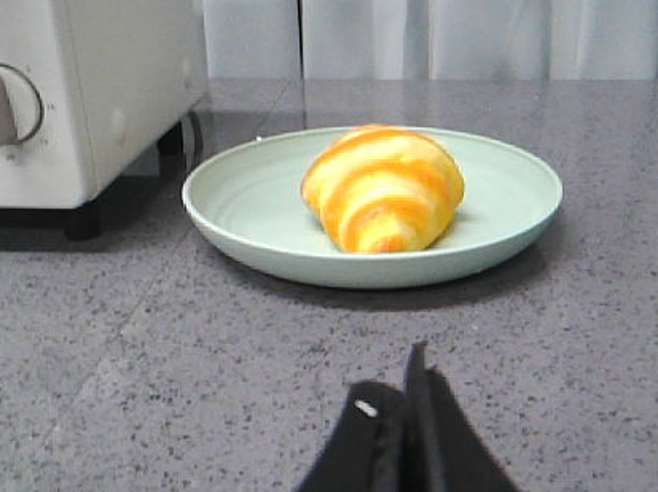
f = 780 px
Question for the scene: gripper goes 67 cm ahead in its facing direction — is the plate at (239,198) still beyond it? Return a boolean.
False
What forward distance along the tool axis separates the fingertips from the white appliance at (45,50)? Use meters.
0.257 m
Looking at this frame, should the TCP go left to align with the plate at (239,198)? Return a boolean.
True
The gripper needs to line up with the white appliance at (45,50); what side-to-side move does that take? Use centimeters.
15.6 cm to the left
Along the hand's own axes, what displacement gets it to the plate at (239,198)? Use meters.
0.087 m to the left / 0.069 m down / 0.316 m forward
